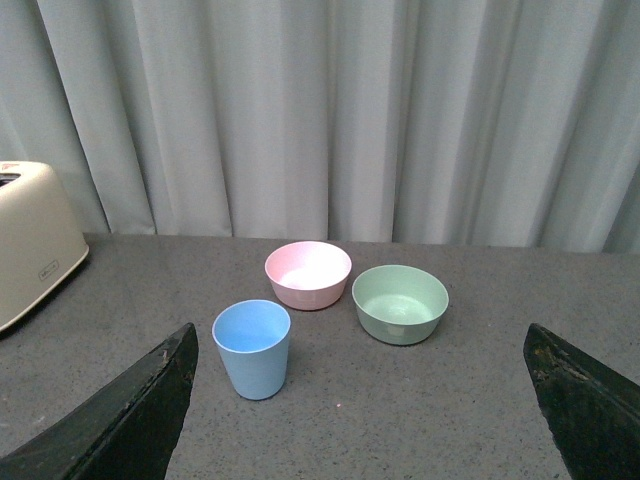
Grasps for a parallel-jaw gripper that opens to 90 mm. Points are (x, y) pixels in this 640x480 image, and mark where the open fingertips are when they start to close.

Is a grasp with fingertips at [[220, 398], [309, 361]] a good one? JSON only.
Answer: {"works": false, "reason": "slips"}

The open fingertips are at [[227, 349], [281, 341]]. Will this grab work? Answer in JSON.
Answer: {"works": false, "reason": "too_narrow"}

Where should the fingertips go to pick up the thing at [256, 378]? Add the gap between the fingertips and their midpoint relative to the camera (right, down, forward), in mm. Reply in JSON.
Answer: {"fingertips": [[209, 352], [297, 338]], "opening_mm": 90, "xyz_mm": [-67, 103, 407]}

